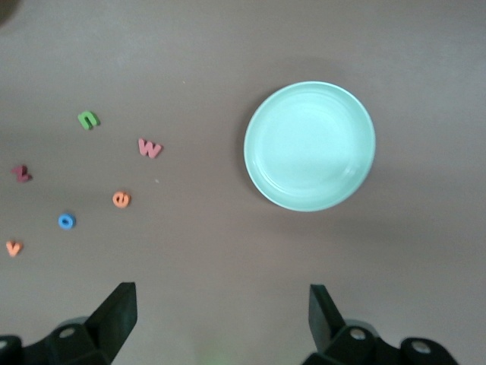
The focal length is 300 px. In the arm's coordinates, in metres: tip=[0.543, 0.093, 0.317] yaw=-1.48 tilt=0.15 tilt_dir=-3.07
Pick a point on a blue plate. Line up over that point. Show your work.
Blue plate: at (309, 138)
Where the gripper would land: (236, 168)
Gap right in the picture ≈ 0.116 m
Gap up in the picture ≈ 0.047 m
Picture right, in the arm's axes = (cos(yaw), sin(yaw)) = (cos(-1.48), sin(-1.48)) = (0.091, -0.996)
Picture up, in the arm's axes = (-sin(yaw), cos(yaw)) = (0.996, 0.091)
Move = gap right × picture right + gap up × picture up = 0.116 × (0.091, -0.996) + 0.047 × (0.996, 0.091) = (0.057, -0.111) m
Goal = tip + move = (0.543, 0.093) + (0.057, -0.111) = (0.600, -0.018) m
Distance to move = √(0.057² + (-0.111)²) = 0.125 m
Lined up to begin with (within 0.02 m)? 0.125 ≥ 0.02, so no
